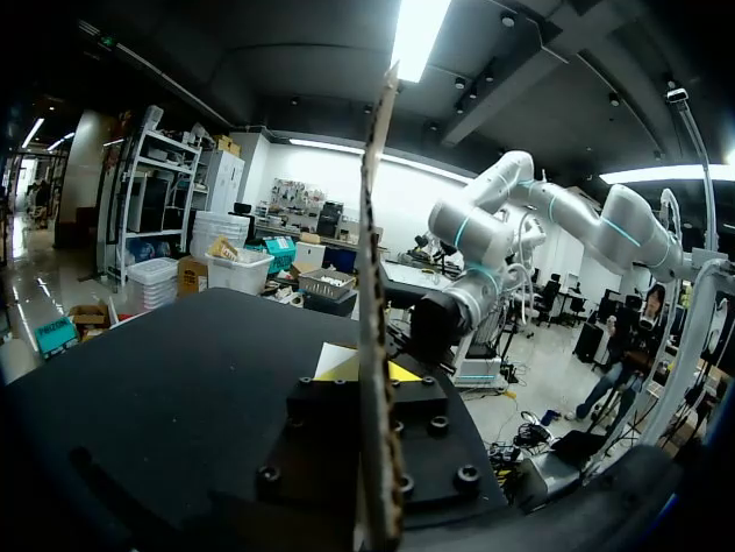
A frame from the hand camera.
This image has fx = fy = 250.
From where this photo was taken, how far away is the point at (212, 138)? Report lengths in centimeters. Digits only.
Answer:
297.5
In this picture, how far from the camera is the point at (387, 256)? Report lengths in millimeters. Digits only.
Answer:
4758
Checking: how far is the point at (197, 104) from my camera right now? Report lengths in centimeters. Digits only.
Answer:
268.2
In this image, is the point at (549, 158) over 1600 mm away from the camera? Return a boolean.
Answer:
true
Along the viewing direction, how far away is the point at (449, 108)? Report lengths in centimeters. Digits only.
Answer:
318.3
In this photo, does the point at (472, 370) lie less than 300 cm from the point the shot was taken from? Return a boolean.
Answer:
true
